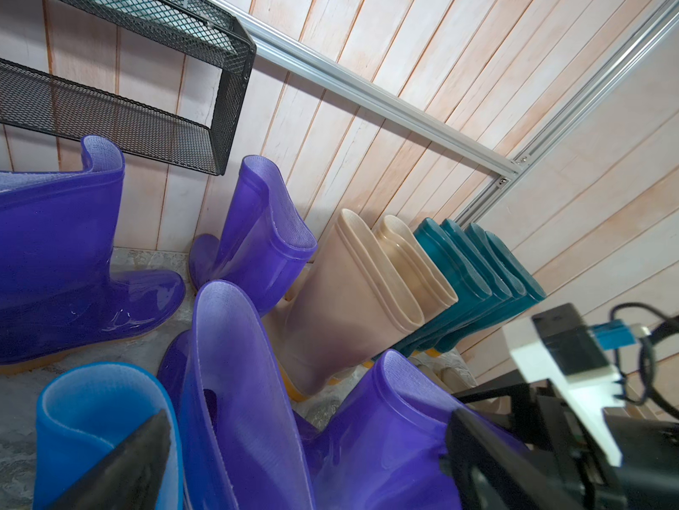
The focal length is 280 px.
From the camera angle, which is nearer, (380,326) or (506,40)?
(380,326)

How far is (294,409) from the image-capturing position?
446mm

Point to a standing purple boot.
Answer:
[234, 375]

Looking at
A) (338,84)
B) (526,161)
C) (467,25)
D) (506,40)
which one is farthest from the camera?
(526,161)

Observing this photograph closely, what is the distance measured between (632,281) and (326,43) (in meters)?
0.699

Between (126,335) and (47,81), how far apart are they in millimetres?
294

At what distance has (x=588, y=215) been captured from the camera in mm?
671

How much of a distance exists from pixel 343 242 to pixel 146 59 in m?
0.329

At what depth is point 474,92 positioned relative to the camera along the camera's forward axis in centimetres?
58.3

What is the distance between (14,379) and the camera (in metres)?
0.290

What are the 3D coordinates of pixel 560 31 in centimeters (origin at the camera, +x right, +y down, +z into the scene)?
(38.6, -37.0, 56.0)

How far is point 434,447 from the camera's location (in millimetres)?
227

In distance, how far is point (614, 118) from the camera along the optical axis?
2.130 feet

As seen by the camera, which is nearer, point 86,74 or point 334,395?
point 86,74

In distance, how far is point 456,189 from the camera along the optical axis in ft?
2.511

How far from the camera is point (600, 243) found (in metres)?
0.653

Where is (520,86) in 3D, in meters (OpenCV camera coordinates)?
(0.352, -0.310, 0.614)

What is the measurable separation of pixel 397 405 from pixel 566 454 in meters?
0.108
